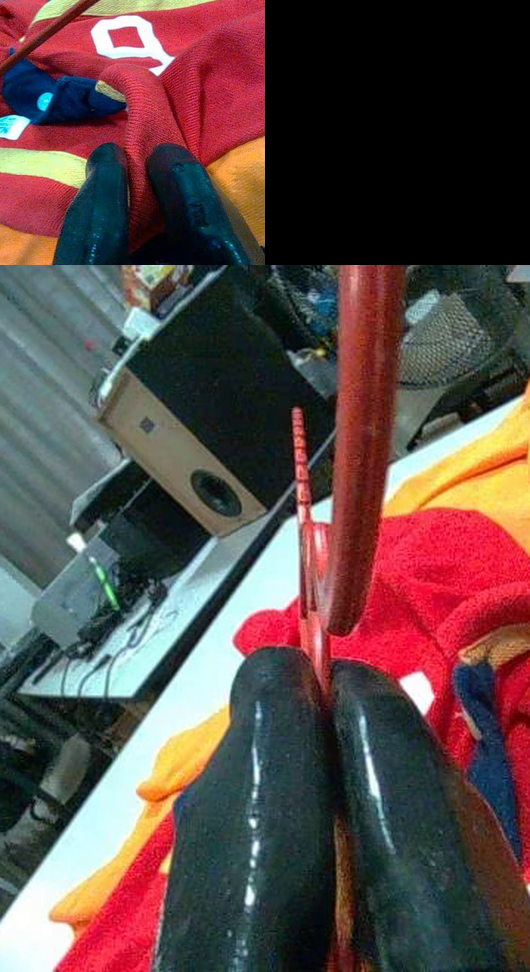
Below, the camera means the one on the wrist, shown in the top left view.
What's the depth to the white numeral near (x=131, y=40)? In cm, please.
18.8 cm
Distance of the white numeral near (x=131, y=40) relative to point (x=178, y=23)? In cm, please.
3.8 cm
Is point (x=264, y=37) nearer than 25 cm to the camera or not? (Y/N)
Y
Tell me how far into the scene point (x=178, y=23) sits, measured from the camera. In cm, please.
19.1 cm
